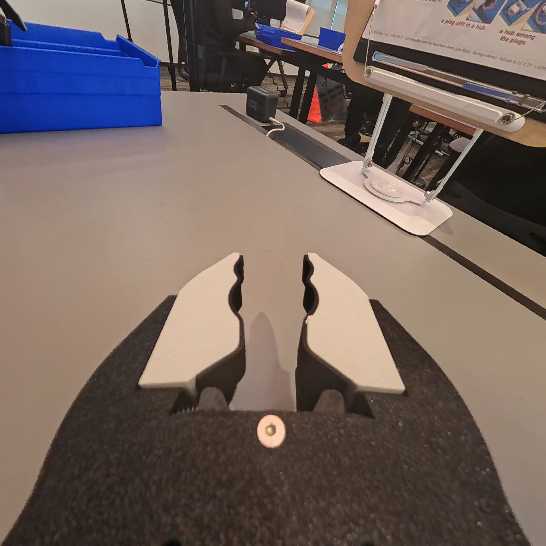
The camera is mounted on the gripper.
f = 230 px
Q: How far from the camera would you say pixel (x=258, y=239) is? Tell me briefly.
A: 28.9 cm, roughly.
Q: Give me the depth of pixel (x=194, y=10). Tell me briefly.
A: 96.2 cm, roughly.
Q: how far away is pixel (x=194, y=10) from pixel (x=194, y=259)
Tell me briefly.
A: Close to 132.5 cm.
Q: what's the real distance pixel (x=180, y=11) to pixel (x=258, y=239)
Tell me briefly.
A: Roughly 264.2 cm.
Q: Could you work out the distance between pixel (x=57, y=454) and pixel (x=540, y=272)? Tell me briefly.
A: About 54.6 cm apart.
